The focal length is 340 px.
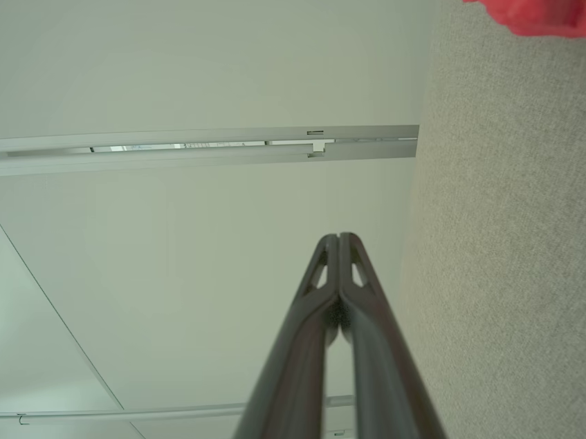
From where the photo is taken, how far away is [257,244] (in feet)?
2.88

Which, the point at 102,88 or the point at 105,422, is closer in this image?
the point at 102,88

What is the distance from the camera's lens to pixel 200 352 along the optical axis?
1.12 metres

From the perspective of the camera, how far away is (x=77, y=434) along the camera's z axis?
1418mm

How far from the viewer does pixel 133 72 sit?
664mm

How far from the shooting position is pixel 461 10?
262mm

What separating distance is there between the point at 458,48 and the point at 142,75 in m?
0.59

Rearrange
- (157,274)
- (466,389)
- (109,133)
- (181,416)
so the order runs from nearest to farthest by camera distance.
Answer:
(466,389) → (109,133) → (157,274) → (181,416)

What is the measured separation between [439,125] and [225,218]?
611 mm

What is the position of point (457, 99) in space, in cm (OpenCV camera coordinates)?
(13.6, -10.0, 26.9)

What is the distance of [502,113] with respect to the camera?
0.20m

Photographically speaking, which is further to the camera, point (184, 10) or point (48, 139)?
point (48, 139)

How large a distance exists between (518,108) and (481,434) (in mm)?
240

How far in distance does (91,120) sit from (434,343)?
0.74 meters

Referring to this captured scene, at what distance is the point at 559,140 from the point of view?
15.6 cm

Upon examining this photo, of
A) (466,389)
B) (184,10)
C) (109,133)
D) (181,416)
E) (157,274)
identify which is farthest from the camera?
(181,416)

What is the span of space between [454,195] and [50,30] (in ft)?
2.43

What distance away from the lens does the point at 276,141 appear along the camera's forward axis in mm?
728

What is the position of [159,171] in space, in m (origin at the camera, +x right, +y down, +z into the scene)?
(-0.289, -0.106, 0.773)

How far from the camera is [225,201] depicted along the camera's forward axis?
0.81 metres

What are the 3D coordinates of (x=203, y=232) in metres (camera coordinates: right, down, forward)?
(-0.218, 0.032, 0.862)

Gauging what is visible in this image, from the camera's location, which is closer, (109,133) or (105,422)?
(109,133)

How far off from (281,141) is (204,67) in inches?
7.92
